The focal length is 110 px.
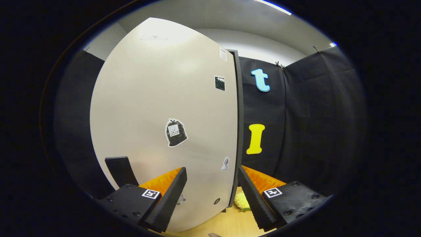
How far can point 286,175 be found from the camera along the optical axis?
0.761 metres

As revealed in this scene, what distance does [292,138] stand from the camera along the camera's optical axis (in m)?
0.794

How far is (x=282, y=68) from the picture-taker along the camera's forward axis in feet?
2.776

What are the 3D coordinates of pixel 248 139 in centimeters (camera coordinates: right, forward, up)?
(28.4, 83.9, -16.1)

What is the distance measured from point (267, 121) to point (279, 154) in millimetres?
415

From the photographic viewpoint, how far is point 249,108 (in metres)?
0.826

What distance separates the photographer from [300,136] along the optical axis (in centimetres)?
71.6

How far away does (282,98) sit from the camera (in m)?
0.846

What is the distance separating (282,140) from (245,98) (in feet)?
1.923

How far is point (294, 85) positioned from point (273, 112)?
41.8 cm

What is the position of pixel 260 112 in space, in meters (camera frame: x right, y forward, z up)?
(0.393, 0.835, 0.096)

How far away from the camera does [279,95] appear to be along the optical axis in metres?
0.844

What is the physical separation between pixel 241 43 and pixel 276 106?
841 mm

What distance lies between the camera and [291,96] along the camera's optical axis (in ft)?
2.667

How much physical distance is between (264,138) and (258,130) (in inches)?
4.47

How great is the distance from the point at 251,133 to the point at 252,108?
0.795 feet

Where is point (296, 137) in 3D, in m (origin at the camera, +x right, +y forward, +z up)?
(0.752, 0.761, -0.152)

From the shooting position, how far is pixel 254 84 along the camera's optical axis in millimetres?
821
